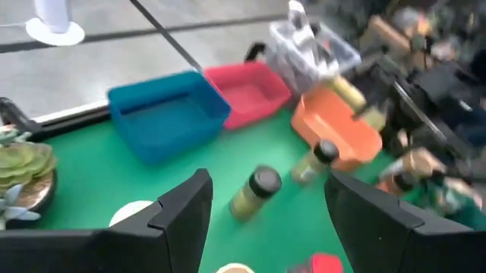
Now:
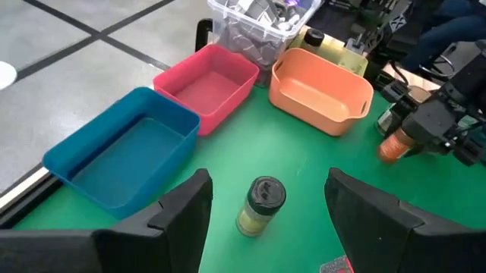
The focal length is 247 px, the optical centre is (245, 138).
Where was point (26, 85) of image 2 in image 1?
[87, 48]
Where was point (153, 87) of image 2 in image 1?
[204, 75]
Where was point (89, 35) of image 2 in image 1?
[154, 27]
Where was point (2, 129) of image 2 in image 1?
[53, 76]
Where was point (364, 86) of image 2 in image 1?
[376, 140]
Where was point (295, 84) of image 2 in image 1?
[317, 119]
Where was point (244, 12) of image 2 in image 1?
[296, 46]
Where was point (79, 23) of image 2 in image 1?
[150, 17]
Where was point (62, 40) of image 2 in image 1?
[132, 25]
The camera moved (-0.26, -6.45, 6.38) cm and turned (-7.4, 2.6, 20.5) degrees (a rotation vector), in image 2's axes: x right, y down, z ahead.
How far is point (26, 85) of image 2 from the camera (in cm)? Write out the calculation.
Same point in image 1: (87, 48)
Lens distortion: small
With the camera's turn undone = (87, 48) rotated by (7.4, -2.6, -20.5) degrees = (34, 76)
Shift in y = 76 − 85 = -9 px, too small to triangulate
Depth ≈ 155.3 cm
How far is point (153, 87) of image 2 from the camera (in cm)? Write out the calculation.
Same point in image 1: (204, 75)
Lens distortion: small
With the camera's turn undone = (204, 75) rotated by (7.4, -2.6, -20.5) degrees = (164, 61)
Shift in y = 61 − 87 = -26 px
Pixels from centre = 61 − 138 = -77 px
Depth = (focal length × move down − pixels from centre × move ahead) ÷ shift = (247 × (-6.45) − (-77) × 6.38) ÷ (-26) = (-1593.15 − (-491.26)) ÷ (-26) = -1101.89 ÷ (-26) = 42.4 cm
